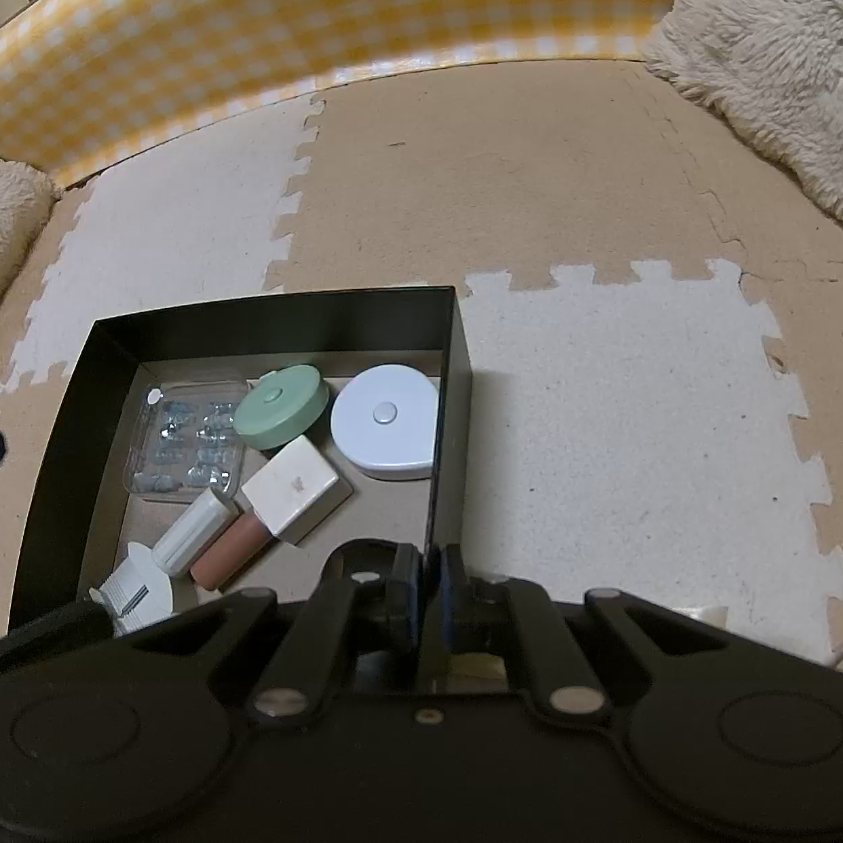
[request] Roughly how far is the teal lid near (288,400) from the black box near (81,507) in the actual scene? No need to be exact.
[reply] distance from the teal lid near (288,400) to the black box near (81,507) is roughly 0.13 m
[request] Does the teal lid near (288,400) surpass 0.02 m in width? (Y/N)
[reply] Y.
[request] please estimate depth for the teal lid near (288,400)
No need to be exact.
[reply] The camera is separated from the teal lid near (288,400) by 0.23 m.
